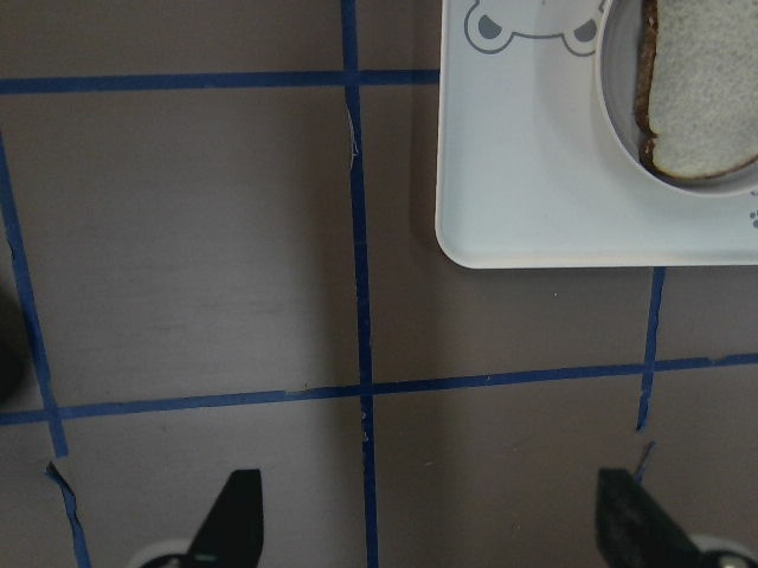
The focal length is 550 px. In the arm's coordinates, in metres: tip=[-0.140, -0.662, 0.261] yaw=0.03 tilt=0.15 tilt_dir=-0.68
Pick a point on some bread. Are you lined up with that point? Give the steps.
Bread: at (695, 103)
Where the gripper would land: (360, 288)
Error right in the picture ≈ 0.229 m
Error up in the picture ≈ 0.128 m
Picture right, in the arm's axes = (cos(yaw), sin(yaw)) = (cos(0.03), sin(0.03)) = (1.000, 0.030)
Picture up, in the arm's axes = (-sin(yaw), cos(yaw)) = (-0.030, 1.000)
Move = error right × picture right + error up × picture up = 0.229 × (1.000, 0.030) + 0.128 × (-0.030, 1.000) = (0.225, 0.135) m
Goal = tip + move = (-0.140, -0.662) + (0.225, 0.135) = (0.085, -0.527) m
Length of the move = √(0.225² + 0.135²) = 0.262 m
Lined up (within 0.02 m)? 0.262 ≥ 0.02, so no
